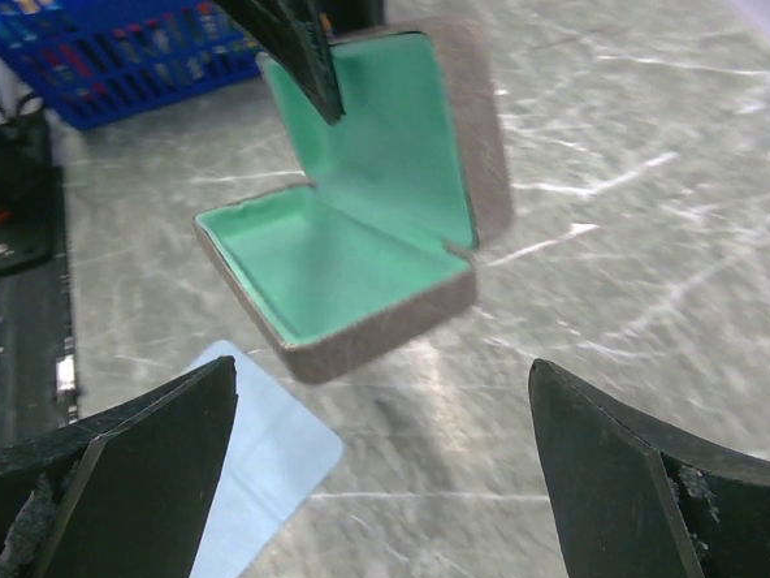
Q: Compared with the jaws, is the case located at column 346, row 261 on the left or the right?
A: left
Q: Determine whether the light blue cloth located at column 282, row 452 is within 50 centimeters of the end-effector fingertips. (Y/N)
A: Y
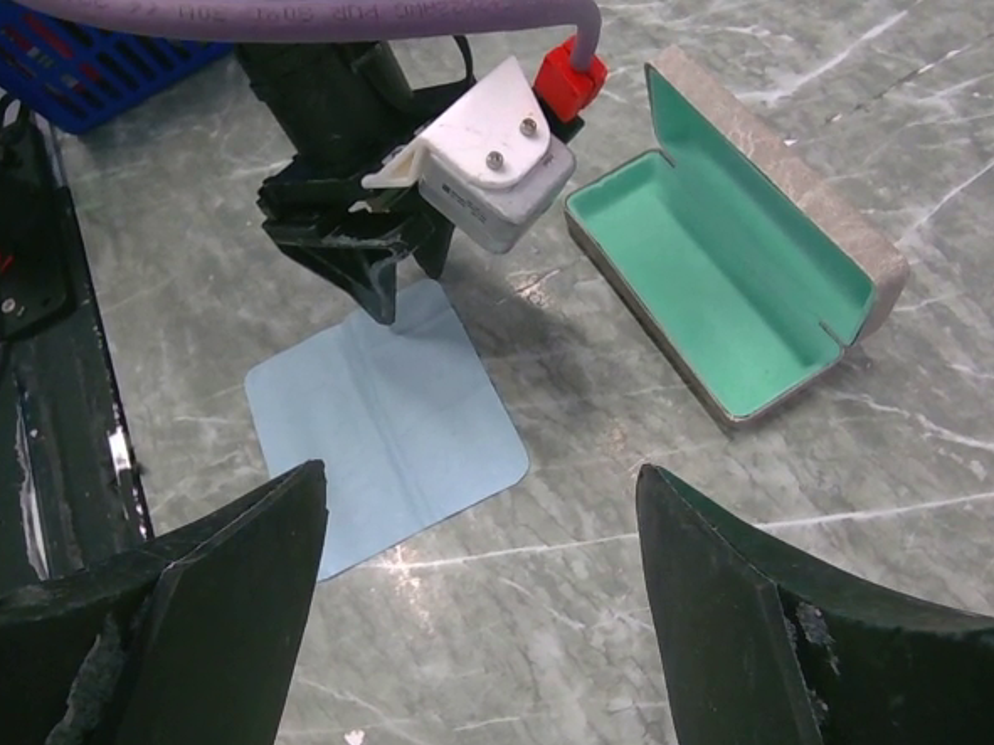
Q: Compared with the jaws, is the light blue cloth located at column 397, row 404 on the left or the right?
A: left
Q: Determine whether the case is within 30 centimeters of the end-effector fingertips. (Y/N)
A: Y
